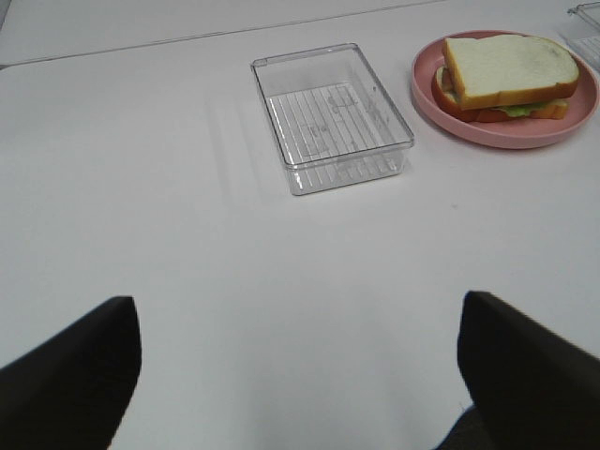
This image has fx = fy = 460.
Given 18 centimetres, is the spot at (521, 397) nearer the camera than that?
1: Yes
2: No
=> 1: Yes
Where along the depth axis is the spot at (180, 141), counting from the camera?
1: 106.4 centimetres
2: 53.7 centimetres
=> 2: 53.7 centimetres
Compare the depth of the spot at (350, 358) and the spot at (487, 101); which is closer to the camera?
1: the spot at (350, 358)
2: the spot at (487, 101)
=> 1: the spot at (350, 358)
Compared with the spot at (358, 258), is the spot at (130, 42) farther from the camera?
1: No
2: Yes
=> 2: Yes
Estimate the camera's range to the spot at (437, 285).
1: 73.7 centimetres
2: 40.4 centimetres
=> 2: 40.4 centimetres
Say how far the spot at (350, 358) is from the spot at (358, 258).
1: 9.5 centimetres
2: 14.4 centimetres
3: 6.3 centimetres
=> 1: 9.5 centimetres
